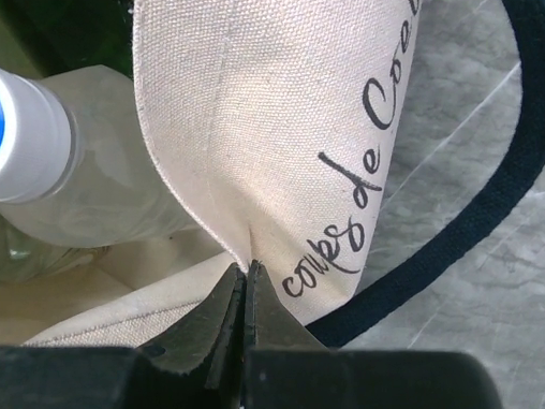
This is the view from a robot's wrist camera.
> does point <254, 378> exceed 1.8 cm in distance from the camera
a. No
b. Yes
b.
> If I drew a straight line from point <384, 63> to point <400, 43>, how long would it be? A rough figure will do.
1 cm
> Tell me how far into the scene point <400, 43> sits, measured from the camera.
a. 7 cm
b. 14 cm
b.
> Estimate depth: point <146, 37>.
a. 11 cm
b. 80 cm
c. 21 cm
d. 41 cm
a.
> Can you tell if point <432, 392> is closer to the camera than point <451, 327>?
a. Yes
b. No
a.
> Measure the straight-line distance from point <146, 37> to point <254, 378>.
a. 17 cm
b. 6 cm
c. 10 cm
c.
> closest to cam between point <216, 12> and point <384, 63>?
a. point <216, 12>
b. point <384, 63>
a.
